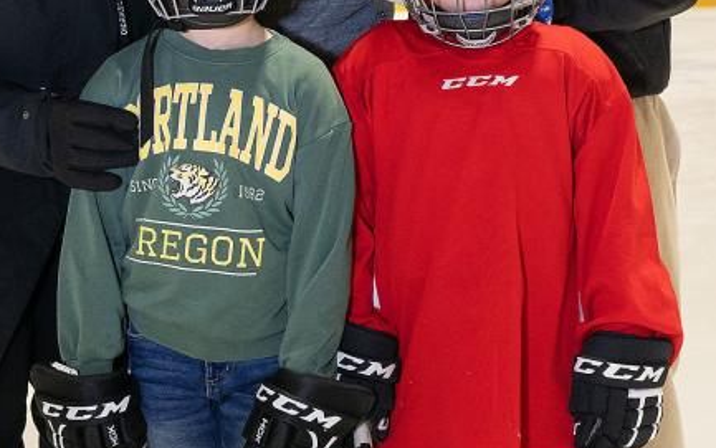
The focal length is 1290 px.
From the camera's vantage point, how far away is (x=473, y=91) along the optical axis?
1.48 meters

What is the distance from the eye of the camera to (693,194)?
4.60 m

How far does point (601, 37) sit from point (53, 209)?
76 centimetres

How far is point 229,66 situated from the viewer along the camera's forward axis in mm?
1443

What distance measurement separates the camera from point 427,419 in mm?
1531

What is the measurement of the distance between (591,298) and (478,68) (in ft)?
0.96

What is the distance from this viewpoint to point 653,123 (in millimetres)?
1807

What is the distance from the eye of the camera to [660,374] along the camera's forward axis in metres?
1.45

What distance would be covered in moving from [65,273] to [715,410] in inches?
64.2

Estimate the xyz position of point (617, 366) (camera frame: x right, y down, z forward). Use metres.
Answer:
(0.29, 0.16, 1.44)

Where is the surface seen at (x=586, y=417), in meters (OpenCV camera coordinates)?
(0.26, 0.22, 1.46)

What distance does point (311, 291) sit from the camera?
1.42 meters

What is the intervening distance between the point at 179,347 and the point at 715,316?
6.84 feet

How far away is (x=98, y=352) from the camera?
1459 millimetres

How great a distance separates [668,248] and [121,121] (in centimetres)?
82

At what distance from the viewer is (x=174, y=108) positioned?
1.44 meters

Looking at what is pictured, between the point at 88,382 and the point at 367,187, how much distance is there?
1.30 ft

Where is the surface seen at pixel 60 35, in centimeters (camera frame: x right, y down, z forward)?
(-37, -23, 159)
